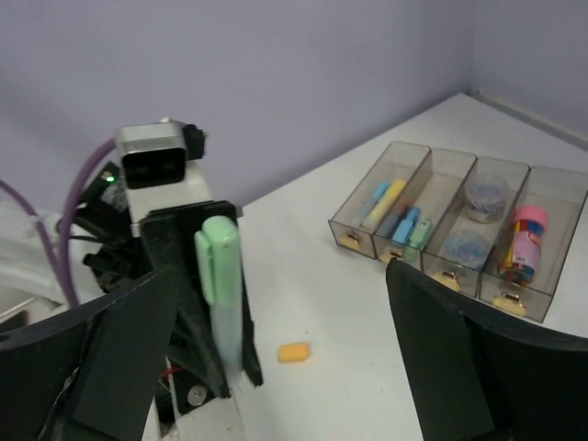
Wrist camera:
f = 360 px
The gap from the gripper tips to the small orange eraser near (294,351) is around 39.3 centimeters.
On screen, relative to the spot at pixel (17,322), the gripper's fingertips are higher.
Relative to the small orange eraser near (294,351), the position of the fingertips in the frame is higher.
